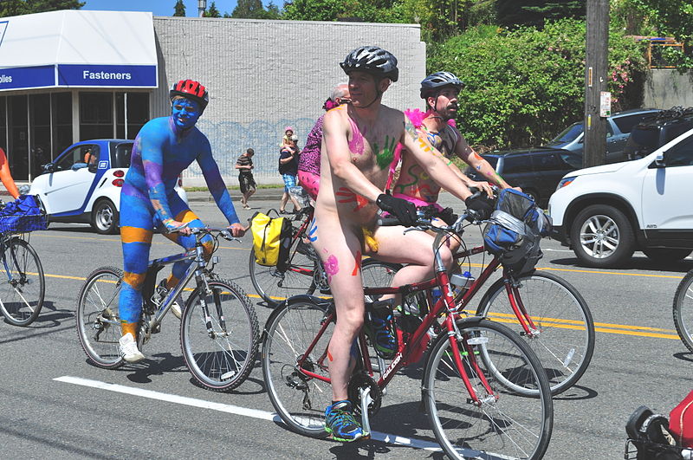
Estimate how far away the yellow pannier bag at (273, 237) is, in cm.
512.5
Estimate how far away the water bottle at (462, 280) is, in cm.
424.2
